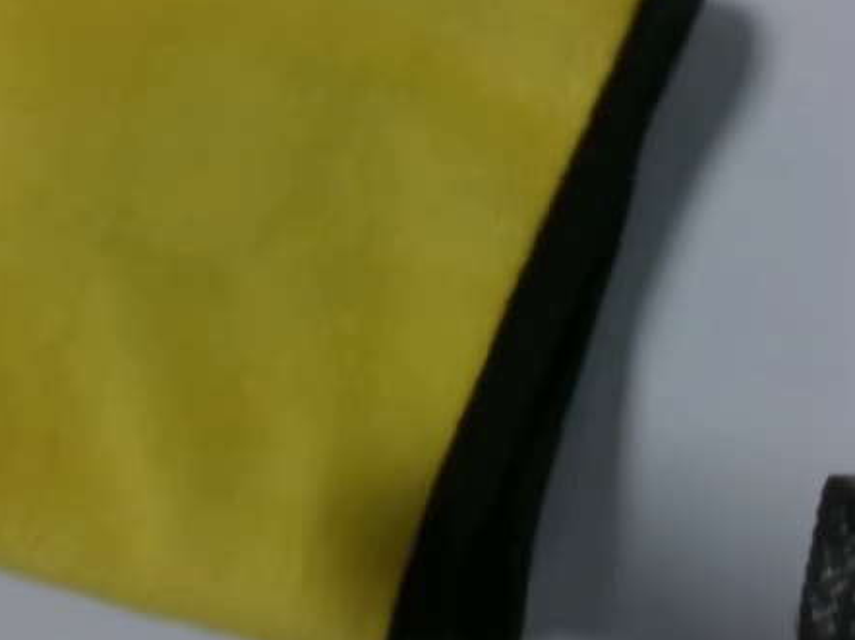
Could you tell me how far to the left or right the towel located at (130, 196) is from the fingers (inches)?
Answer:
1.3 inches left.
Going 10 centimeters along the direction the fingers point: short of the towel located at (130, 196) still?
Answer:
Nope.
